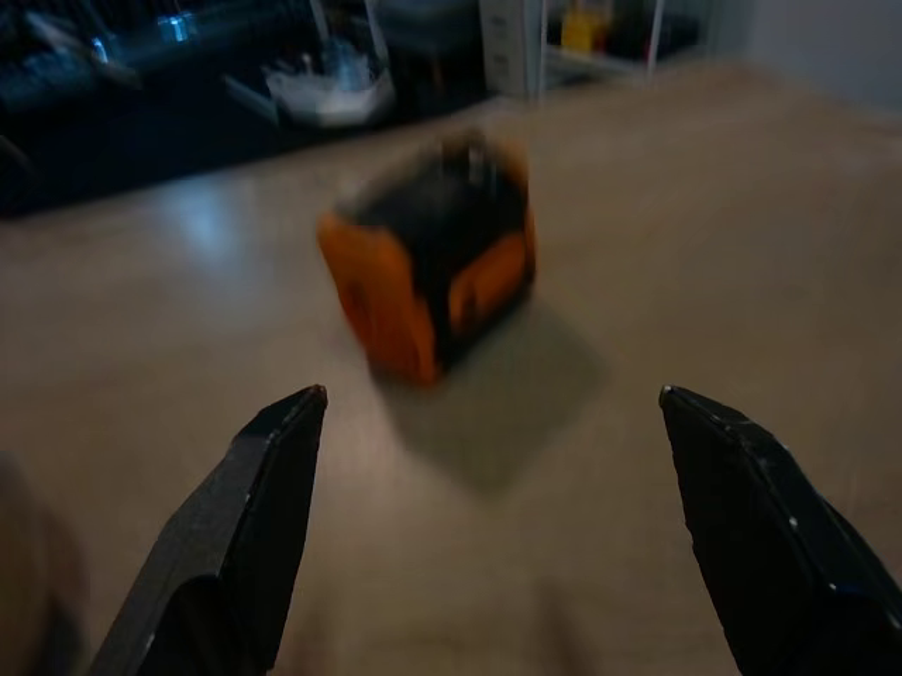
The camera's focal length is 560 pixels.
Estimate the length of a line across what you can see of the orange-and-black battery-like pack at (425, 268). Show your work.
True size ≈ 9.6 cm
Opposite edges: (346, 316), (530, 206)
Size in pixels = sqrt((530 - 346)^2 + (316 - 206)^2) = 214 px
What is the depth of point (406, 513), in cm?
20.4
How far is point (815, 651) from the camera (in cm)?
6.7
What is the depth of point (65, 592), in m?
0.20
